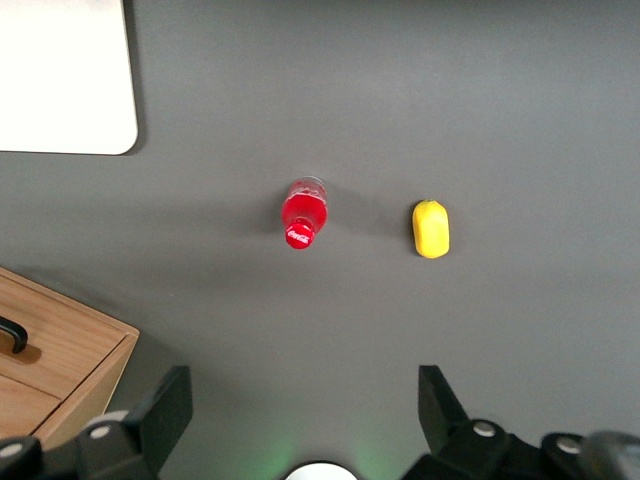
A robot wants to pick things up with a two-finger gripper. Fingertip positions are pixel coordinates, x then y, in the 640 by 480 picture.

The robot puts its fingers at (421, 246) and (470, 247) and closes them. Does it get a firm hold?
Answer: No

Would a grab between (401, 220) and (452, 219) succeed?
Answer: Yes

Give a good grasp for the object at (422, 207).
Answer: [[399, 238], [457, 214]]

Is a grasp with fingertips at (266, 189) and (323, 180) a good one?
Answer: No

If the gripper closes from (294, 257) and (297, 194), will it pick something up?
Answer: Yes

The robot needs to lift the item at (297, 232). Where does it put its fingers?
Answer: [[273, 227], [328, 220]]

